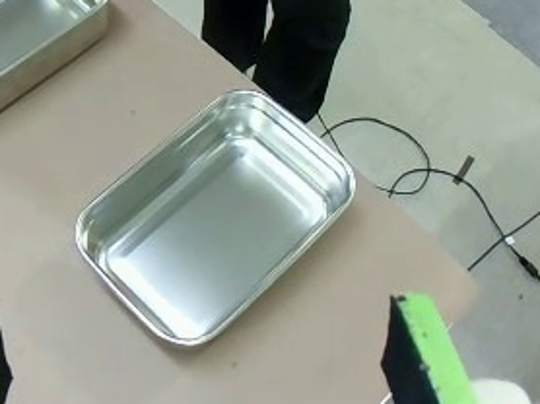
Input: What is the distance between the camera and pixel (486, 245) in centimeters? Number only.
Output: 156.3
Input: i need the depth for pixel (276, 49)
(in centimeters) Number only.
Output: 132.5
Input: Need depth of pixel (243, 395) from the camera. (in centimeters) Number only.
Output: 49.1
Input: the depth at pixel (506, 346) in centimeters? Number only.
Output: 146.0
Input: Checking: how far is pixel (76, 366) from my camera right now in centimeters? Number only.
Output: 48.4
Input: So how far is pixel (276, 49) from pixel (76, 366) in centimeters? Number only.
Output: 94.7
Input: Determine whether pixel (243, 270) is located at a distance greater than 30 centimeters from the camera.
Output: yes
